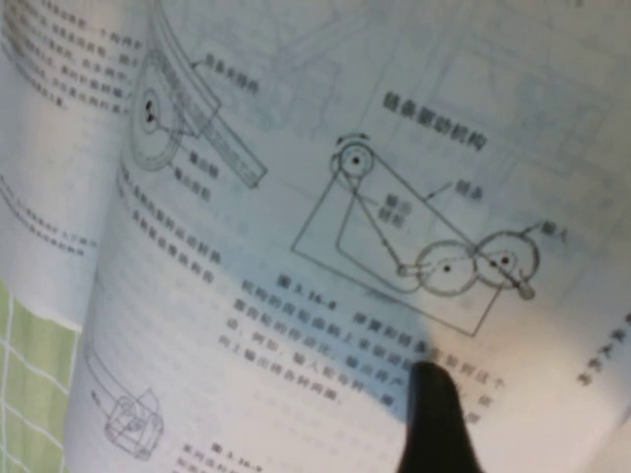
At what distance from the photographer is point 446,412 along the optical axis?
0.315 feet

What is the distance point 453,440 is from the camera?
8.9cm

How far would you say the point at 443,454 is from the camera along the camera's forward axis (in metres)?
0.09

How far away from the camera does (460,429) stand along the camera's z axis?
92 millimetres

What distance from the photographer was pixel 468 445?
3.46 inches

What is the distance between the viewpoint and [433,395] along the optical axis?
101mm

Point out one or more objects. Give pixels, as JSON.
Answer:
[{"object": "page", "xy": [325, 296]}]

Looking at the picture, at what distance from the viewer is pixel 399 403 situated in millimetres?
137

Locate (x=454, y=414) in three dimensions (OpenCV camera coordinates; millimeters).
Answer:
(22, 26, 96)

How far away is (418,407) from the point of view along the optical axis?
9.8 cm
